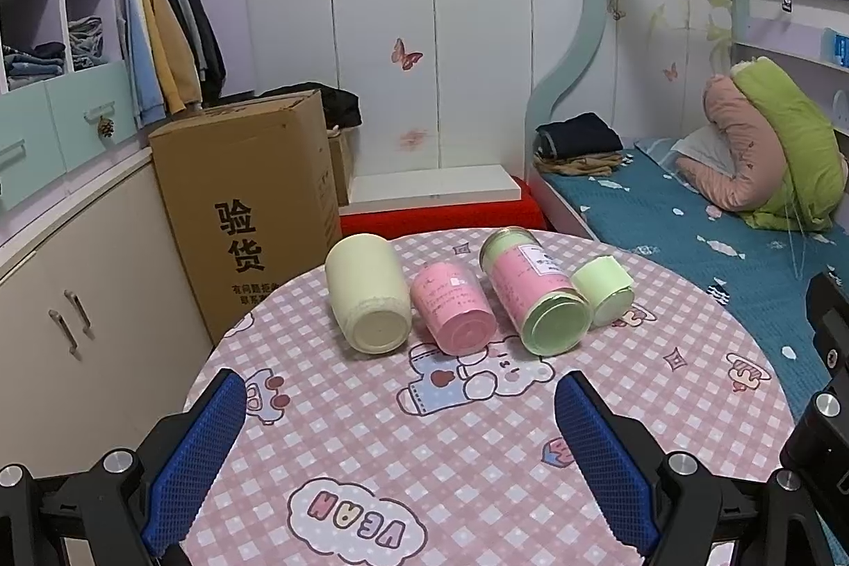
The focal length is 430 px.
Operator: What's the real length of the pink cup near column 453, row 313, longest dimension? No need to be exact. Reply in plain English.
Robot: Roughly 9cm at its longest.
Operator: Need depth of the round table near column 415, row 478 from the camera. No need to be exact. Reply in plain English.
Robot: The round table near column 415, row 478 sits about 27cm away.
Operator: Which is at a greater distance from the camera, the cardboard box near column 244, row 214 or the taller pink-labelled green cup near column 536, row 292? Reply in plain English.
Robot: I think the cardboard box.
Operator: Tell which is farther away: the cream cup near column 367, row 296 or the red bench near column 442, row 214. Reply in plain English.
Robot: The more distant is the red bench.
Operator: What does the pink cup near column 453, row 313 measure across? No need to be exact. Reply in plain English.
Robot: 6cm wide.
